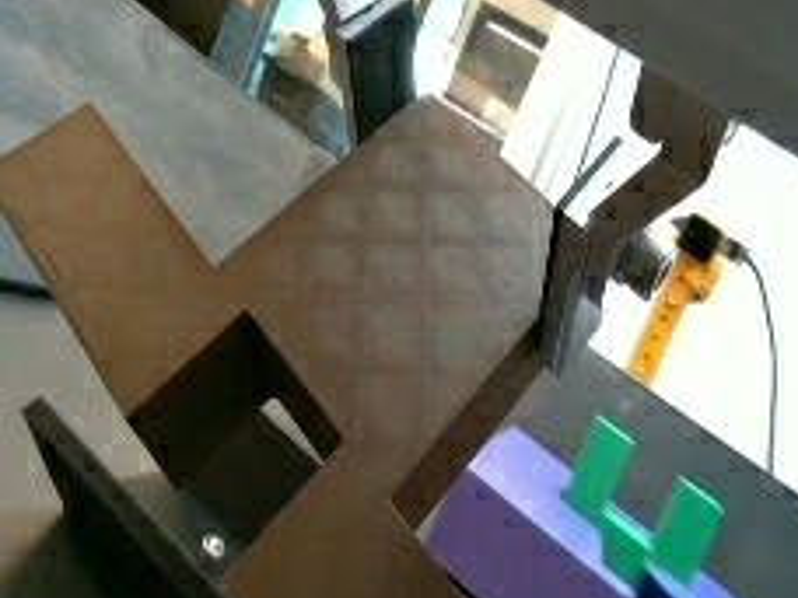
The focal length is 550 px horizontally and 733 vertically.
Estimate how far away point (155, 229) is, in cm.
18.8
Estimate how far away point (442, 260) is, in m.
0.186
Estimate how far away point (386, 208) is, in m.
0.194
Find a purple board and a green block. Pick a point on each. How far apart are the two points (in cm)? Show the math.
Purple board: pixel (505, 533), depth ≈ 33.2 cm
Green block: pixel (603, 456), depth ≈ 41.2 cm
Difference across the image ≈ 8.7 cm
Depth difference = 41.2 - 33.2 = 8.0 cm
Distance = sqrt(difference across the image^2 + depth difference^2) = sqrt(8.7^2 + 8.0^2) = 11.8 cm
